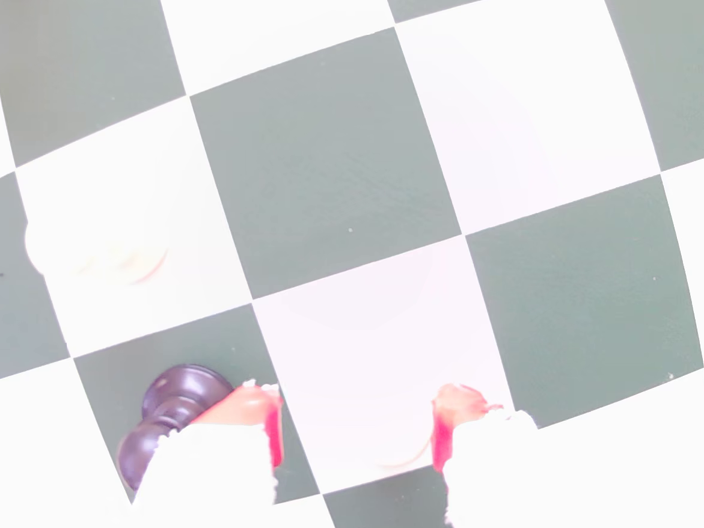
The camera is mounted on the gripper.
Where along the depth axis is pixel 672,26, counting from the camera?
roughly 0.118 m
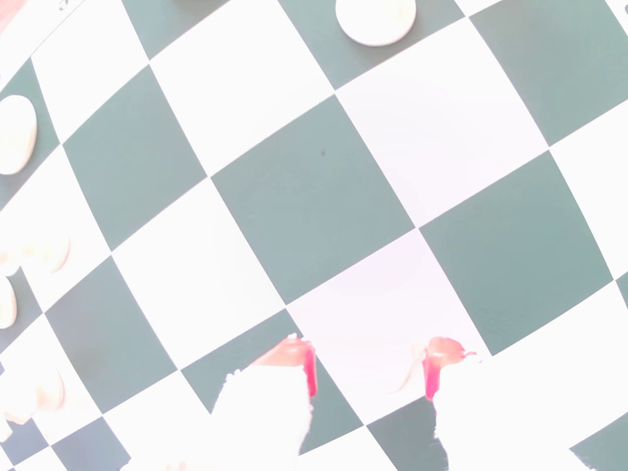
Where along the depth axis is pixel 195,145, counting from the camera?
roughly 0.134 m
